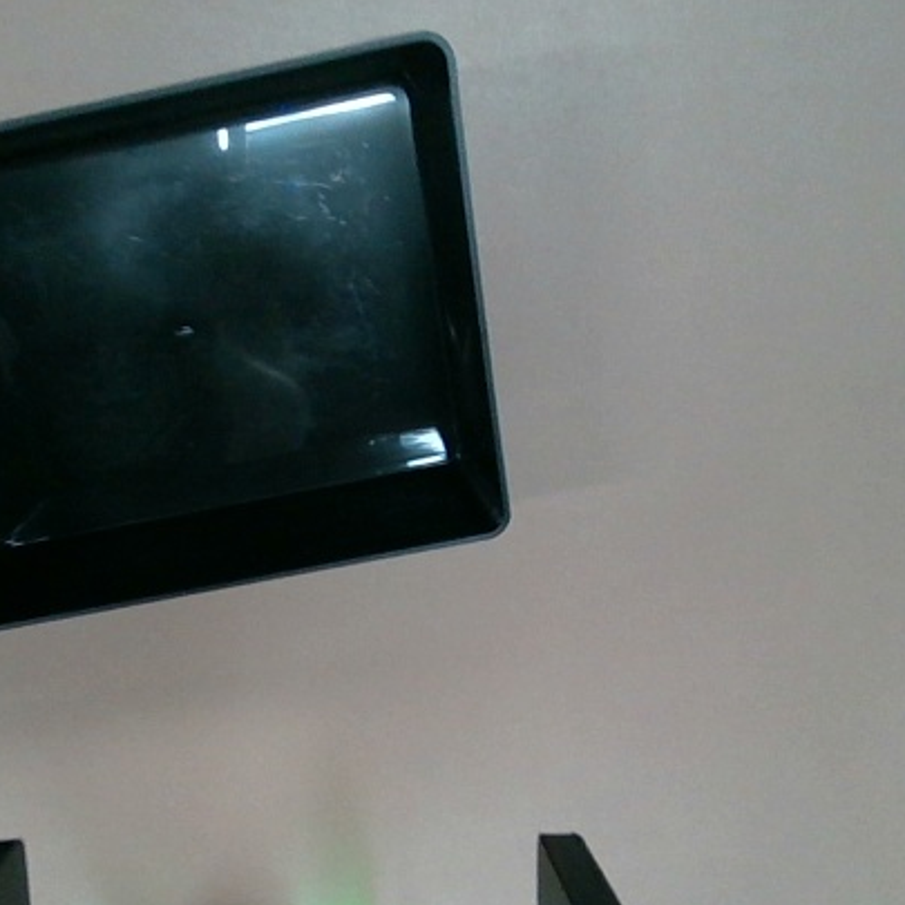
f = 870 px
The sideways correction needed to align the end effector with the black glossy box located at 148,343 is 3.9 inches left.
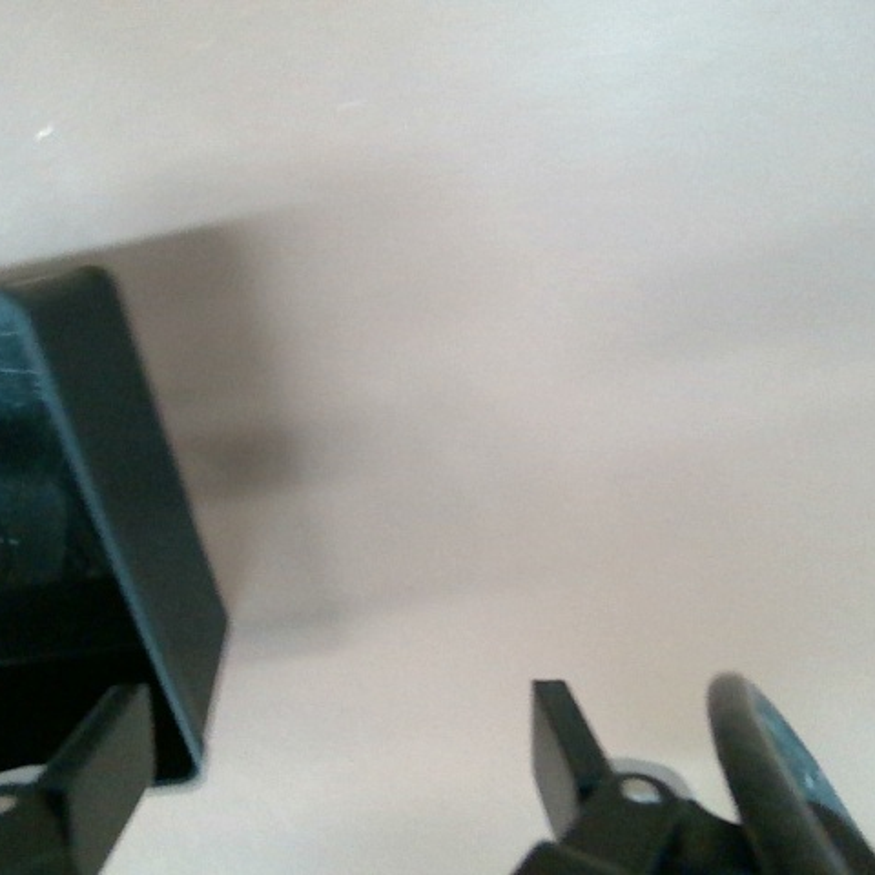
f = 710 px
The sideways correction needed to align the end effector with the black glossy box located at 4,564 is 7.3 inches left.
